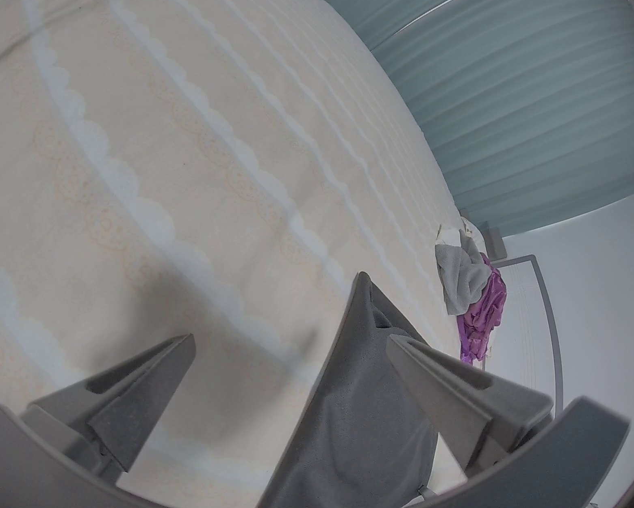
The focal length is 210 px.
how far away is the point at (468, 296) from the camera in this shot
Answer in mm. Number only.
421
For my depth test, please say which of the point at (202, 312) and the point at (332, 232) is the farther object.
point at (332, 232)
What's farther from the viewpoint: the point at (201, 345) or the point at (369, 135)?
point at (369, 135)
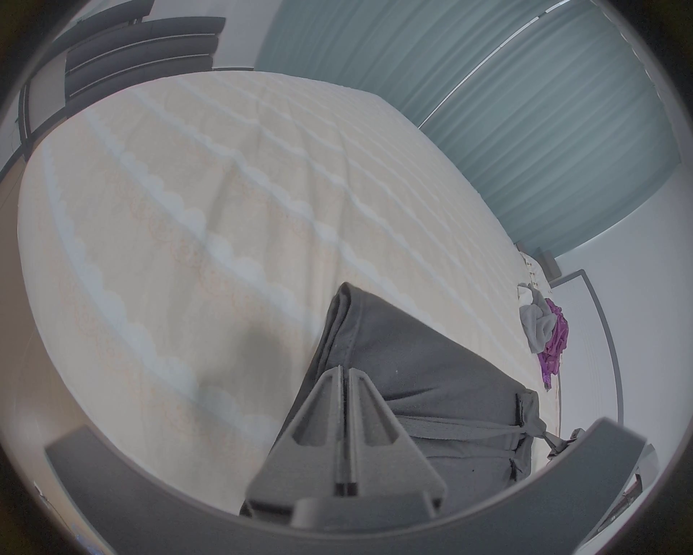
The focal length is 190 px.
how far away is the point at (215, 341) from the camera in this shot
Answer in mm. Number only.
91
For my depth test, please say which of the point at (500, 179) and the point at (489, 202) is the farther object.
point at (489, 202)
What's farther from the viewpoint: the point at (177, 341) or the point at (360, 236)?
point at (360, 236)
